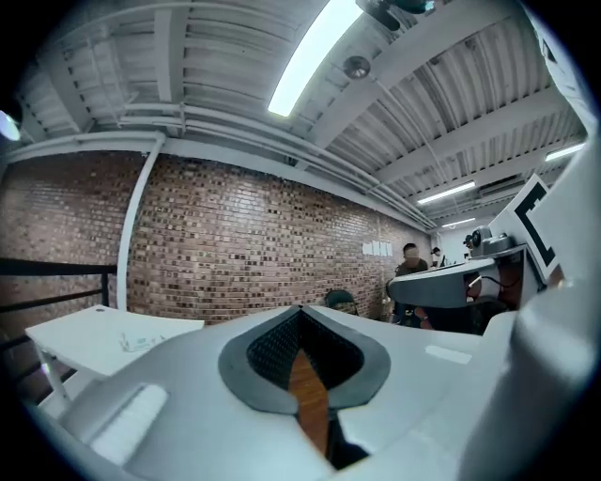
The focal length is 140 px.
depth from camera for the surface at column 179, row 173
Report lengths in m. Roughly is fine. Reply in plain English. Maybe 1.3 m.
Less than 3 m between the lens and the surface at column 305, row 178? Yes
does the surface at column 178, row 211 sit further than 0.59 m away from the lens Yes
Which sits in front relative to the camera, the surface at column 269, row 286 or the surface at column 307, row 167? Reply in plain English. The surface at column 269, row 286 is in front.
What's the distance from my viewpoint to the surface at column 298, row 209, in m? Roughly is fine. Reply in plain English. Its depth is about 2.0 m.
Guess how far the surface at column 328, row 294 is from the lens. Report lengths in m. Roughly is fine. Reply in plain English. About 1.9 m.
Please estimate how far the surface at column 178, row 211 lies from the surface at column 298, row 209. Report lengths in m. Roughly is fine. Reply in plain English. That's roughly 1.5 m.
